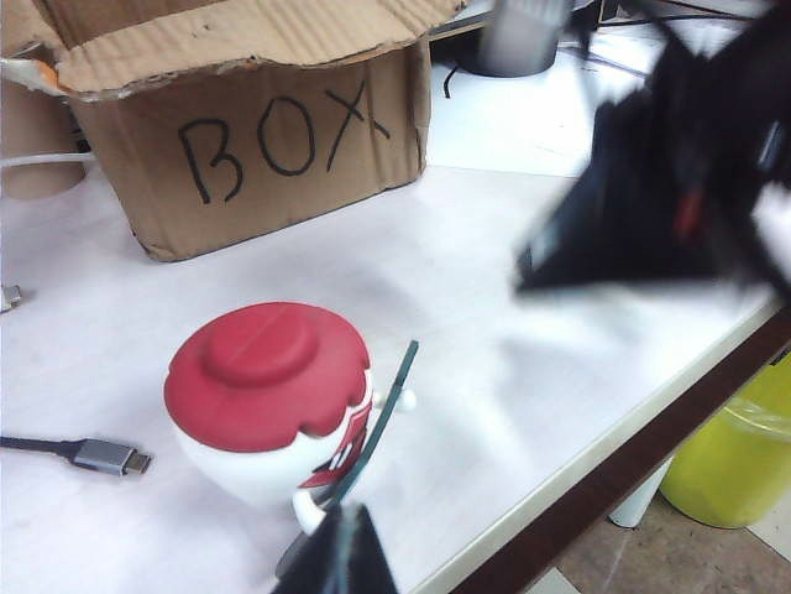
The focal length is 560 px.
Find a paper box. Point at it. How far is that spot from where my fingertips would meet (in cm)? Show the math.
Where the fingertips would meet: at (351, 523), depth ~ 9.5 cm
Paper box: at (237, 118), depth ~ 30.2 cm
Ahead = object depth - fingertip depth = 30.2 - 9.5 = 20.7 cm
Right of the fingertips ~ -8.1 cm
Down from the fingertips ~ -13.4 cm
Straight-line distance = sqrt(ahead**2 + right**2 + down**2) = sqrt(20.7**2 + (-8.1)**2 + (-13.4)**2) = 26.0 cm
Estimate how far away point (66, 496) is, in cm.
21.9
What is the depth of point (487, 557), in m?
0.207
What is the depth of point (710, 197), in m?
0.163
